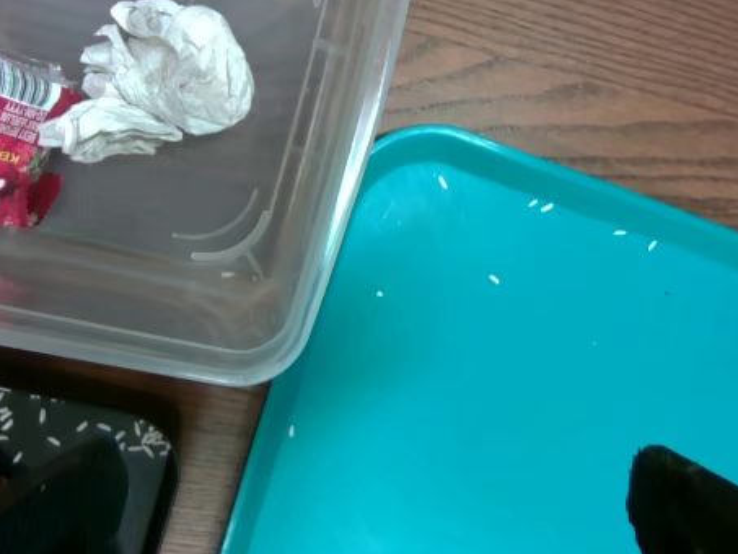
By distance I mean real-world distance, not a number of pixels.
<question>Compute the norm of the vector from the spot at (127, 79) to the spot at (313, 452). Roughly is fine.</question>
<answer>18 centimeters</answer>
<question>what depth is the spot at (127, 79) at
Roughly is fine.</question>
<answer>19 centimeters</answer>
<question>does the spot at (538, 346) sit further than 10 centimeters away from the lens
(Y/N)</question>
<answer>Y</answer>
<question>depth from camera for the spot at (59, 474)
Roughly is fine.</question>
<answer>8 centimeters</answer>
